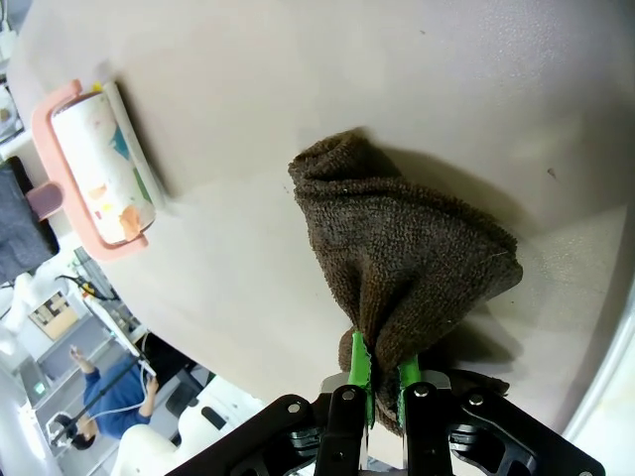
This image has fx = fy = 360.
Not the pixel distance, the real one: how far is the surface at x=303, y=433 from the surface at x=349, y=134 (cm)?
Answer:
The real-world distance between the surface at x=303, y=433 and the surface at x=349, y=134 is approximately 10.6 cm.
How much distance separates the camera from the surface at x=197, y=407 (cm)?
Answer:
The photo places the surface at x=197, y=407 at a depth of 66.3 cm.
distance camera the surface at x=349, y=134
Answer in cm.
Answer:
The range from the camera to the surface at x=349, y=134 is 13.4 cm.
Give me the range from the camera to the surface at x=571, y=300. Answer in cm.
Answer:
The range from the camera to the surface at x=571, y=300 is 11.7 cm.
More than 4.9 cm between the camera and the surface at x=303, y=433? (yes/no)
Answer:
Yes
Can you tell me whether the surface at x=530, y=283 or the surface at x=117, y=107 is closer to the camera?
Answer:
Between the surface at x=117, y=107 and the surface at x=530, y=283, the nearer to the camera turns out to be the surface at x=530, y=283.
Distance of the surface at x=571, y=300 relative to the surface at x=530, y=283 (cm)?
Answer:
The distance separating the surface at x=530, y=283 and the surface at x=571, y=300 is roughly 2.0 cm.
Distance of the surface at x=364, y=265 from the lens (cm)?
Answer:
The depth of the surface at x=364, y=265 is 12.5 cm.
